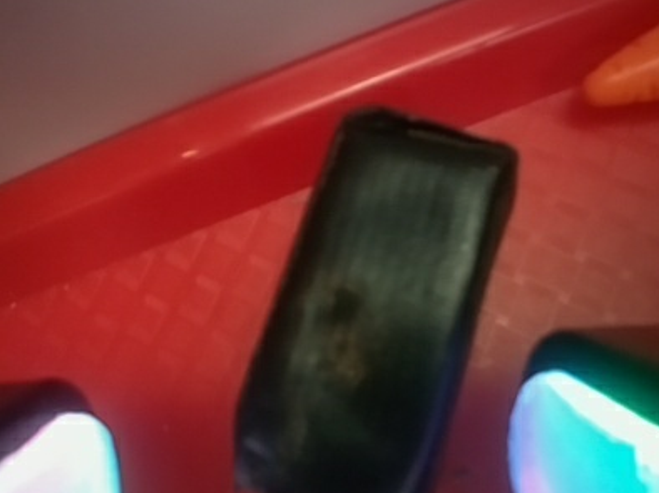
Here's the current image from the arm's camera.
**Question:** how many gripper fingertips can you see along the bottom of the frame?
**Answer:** Two gripper fingertips are visible, one on each side.

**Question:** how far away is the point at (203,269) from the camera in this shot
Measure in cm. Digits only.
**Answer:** 10.9

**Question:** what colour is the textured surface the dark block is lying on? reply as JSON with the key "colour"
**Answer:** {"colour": "red"}

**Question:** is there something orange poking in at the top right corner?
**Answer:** Yes, partly in view.

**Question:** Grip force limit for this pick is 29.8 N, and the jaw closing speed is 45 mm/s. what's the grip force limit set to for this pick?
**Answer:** The grip force limit is 29.8 N.

